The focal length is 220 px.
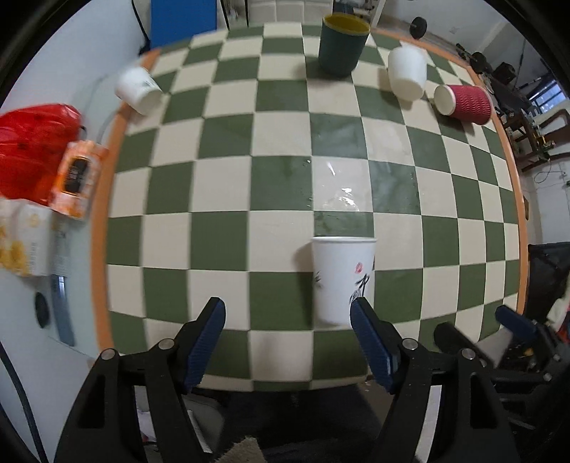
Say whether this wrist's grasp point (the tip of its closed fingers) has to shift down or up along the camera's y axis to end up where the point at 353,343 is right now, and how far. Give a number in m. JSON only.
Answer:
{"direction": "down", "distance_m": 0.099}

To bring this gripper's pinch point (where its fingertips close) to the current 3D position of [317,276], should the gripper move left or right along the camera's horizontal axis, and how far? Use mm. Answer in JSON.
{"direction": "right", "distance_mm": 31}

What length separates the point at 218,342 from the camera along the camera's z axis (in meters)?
0.251

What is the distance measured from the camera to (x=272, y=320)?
25.4 cm

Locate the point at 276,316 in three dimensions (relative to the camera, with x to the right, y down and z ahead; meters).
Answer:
(-0.013, 0.093, 0.255)

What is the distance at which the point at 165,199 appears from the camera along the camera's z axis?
264mm

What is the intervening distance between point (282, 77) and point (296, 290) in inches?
12.75

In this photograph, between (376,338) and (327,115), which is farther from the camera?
(327,115)

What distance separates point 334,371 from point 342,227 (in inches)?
7.57

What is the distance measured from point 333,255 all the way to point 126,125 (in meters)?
0.409

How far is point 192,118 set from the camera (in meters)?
0.274

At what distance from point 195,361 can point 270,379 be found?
22.3 centimetres

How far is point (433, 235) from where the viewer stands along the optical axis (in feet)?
0.867

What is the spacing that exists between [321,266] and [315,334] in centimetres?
10.2

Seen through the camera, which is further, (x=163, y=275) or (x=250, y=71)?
(x=250, y=71)

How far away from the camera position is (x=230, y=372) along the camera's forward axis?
9.74 inches

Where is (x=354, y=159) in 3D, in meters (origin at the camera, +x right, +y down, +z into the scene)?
(0.091, -0.109, 0.271)

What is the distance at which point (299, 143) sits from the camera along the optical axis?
0.271 m

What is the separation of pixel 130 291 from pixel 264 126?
0.306m

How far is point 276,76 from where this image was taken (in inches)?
11.05

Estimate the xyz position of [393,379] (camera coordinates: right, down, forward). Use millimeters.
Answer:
(39, 52, 62)

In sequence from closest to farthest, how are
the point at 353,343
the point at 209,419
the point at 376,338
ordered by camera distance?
1. the point at 376,338
2. the point at 353,343
3. the point at 209,419

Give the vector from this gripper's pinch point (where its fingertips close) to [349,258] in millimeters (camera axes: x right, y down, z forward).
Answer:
(58, -18, 64)

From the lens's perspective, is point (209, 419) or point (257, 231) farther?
point (209, 419)

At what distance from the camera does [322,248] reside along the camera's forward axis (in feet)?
0.672

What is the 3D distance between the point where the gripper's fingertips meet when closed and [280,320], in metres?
0.139

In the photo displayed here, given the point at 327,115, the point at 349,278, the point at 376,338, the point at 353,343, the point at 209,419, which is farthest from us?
the point at 209,419
